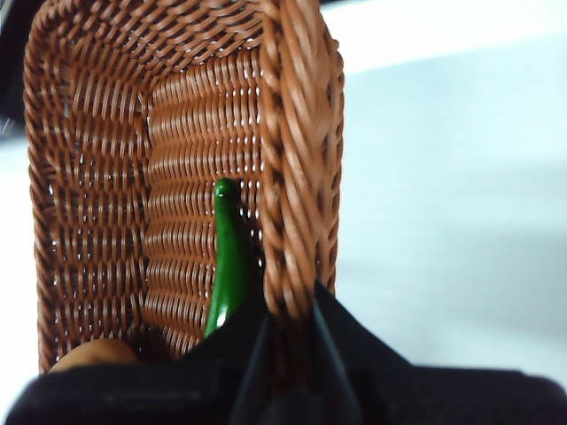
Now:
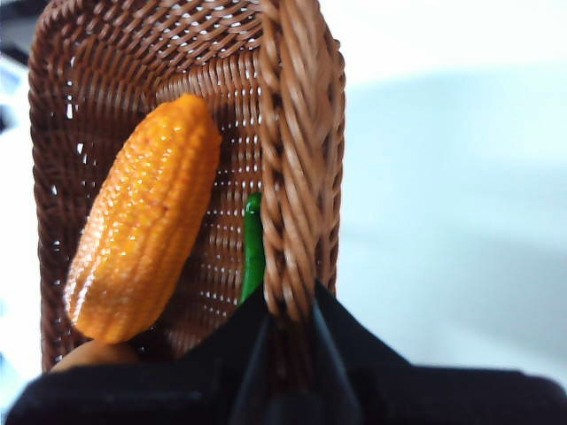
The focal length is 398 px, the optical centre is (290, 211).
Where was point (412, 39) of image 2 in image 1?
hidden
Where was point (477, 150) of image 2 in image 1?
[345, 194]
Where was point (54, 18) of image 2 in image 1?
moved
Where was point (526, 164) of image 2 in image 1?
[381, 202]
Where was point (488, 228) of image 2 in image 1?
[358, 261]
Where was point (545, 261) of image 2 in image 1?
[401, 284]
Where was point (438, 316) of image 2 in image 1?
hidden
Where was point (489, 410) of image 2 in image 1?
on the gripper
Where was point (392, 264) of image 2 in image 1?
hidden
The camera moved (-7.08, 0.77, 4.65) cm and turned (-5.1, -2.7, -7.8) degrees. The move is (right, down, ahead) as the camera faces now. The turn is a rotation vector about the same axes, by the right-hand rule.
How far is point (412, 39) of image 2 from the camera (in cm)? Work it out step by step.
Same point in image 1: hidden, so can't triangulate
Depth by eye ≈ 35.7 cm
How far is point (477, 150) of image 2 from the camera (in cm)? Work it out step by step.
Same point in image 1: (345, 194)
Lens distortion: small
Corrected for the turn = (345, 194) rotated by (5.1, 2.7, 7.8) degrees = (369, 167)
Parallax in x = 369 − 477 = -108 px
Pixels from centre = 369 − 290 = 79 px
Depth = (focal length × move right − pixels from centre × move ahead) / parallax = (398 × (-7.08) − 79 × 4.65) / (-108) = (-2817.84 − 367.35) / (-108) = -3185.19 / (-108) = 29.5 cm
